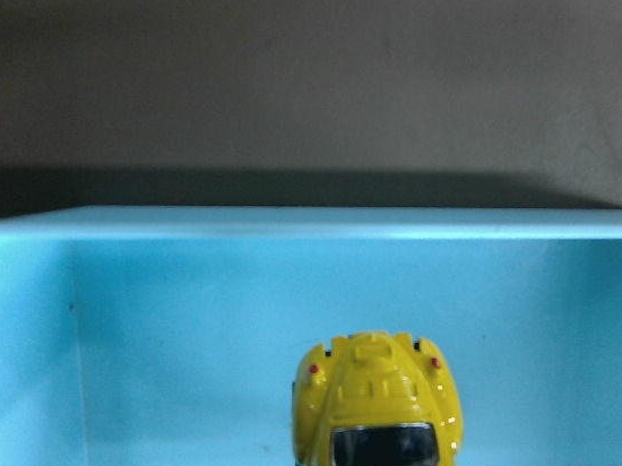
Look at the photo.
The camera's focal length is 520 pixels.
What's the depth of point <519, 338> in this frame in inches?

Point <519, 338> lies at roughly 11.0 inches from the camera.

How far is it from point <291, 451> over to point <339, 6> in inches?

The distance of point <291, 451> from point <339, 6> is about 9.0 inches.

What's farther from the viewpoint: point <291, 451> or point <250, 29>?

Depth comparison of point <291, 451> and point <250, 29>: the farther is point <291, 451>.

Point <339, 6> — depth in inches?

The photo places point <339, 6> at a depth of 9.6 inches.

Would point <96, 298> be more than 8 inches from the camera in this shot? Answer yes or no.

yes

